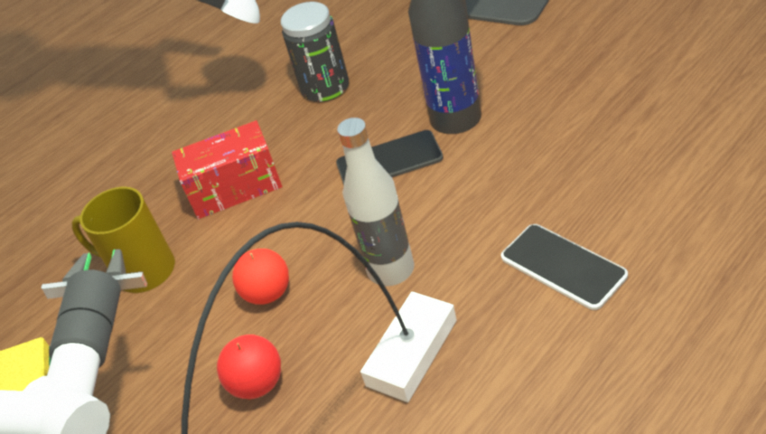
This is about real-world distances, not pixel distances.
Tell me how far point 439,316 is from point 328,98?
19.15 inches

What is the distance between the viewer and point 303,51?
1.318m

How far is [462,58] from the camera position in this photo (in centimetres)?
119.5

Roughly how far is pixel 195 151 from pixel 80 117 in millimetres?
347

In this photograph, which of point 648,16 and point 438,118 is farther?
point 648,16

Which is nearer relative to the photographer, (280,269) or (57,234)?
(280,269)

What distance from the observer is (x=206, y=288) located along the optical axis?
1161 mm

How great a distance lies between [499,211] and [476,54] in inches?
13.47

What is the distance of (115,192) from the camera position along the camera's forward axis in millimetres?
1157

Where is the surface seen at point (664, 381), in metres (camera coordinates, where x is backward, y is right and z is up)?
(-0.944, 0.294, -0.171)

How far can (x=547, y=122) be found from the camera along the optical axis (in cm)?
125.9

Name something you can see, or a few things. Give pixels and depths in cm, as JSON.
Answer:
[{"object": "bottle", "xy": [374, 207], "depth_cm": 101.0}, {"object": "box", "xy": [226, 169], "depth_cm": 121.6}]

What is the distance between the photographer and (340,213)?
121.1 cm

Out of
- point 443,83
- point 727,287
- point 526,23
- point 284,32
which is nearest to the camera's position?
point 727,287

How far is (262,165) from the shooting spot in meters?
1.232

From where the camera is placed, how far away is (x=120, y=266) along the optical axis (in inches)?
38.20

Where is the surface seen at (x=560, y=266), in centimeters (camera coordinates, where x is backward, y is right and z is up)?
(-106.6, 21.0, -5.8)

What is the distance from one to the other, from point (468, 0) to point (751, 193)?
595 mm
